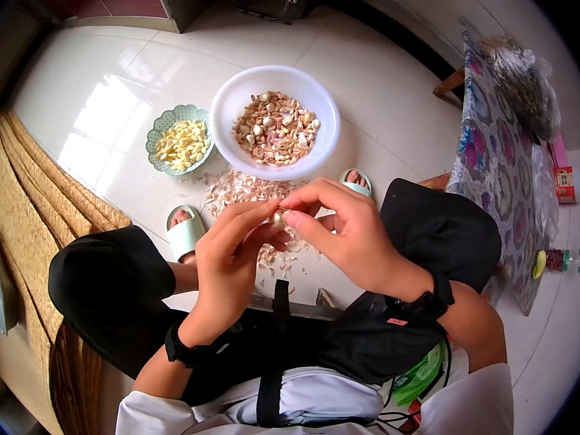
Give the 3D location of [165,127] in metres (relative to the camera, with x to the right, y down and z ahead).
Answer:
(-0.363, -0.271, 0.547)

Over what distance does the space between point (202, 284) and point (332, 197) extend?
0.128 m

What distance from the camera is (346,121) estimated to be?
0.646 metres

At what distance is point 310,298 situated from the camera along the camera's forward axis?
0.638 metres

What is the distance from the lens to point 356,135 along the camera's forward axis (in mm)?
648

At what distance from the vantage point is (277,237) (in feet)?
0.674

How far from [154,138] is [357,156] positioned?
612mm

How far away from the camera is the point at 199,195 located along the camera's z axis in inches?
23.26

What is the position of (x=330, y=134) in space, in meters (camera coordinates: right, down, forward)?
(0.112, -0.222, 0.565)

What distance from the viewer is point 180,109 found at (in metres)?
0.537

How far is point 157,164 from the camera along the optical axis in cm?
53.7

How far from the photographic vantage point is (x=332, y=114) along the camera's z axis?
21.77 inches

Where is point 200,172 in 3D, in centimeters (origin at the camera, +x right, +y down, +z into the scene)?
(-25.1, -13.0, 58.6)

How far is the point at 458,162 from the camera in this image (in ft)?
0.956

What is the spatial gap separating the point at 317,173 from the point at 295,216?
1.565 ft

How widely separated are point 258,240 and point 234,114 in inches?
20.37
